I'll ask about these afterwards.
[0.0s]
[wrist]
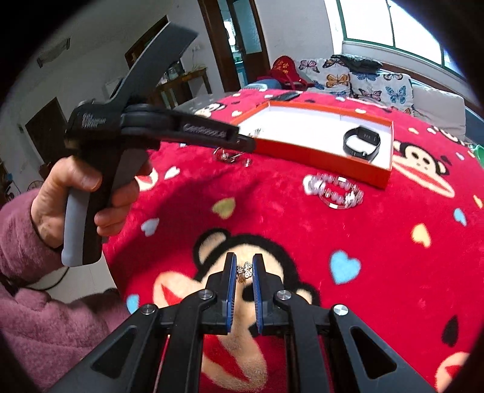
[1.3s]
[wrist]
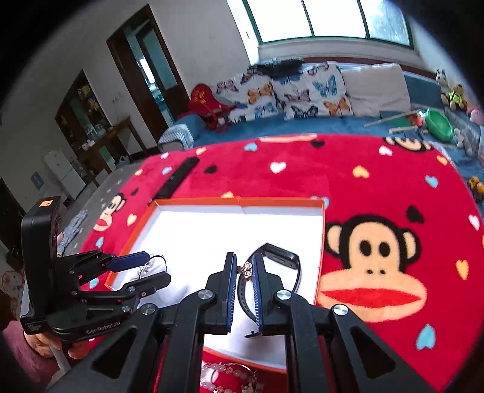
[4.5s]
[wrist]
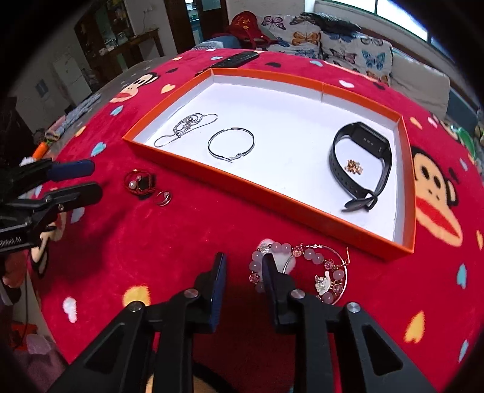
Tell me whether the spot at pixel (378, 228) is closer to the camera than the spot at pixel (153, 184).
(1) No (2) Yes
2
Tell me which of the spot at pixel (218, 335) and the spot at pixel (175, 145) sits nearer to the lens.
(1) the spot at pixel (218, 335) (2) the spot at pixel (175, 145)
1
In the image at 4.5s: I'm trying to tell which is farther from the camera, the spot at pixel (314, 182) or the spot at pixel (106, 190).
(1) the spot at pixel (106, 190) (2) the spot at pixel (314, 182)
1
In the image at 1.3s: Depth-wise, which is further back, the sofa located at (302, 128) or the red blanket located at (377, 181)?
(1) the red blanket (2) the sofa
2
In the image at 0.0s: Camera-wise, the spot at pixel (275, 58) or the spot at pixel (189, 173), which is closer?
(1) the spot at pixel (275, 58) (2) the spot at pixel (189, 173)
2
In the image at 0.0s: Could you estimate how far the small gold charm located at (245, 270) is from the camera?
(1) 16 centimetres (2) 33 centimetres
1
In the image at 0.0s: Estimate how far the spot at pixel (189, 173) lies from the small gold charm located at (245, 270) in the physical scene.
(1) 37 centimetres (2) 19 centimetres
2
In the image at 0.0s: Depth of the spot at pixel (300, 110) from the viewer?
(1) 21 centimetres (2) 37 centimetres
2
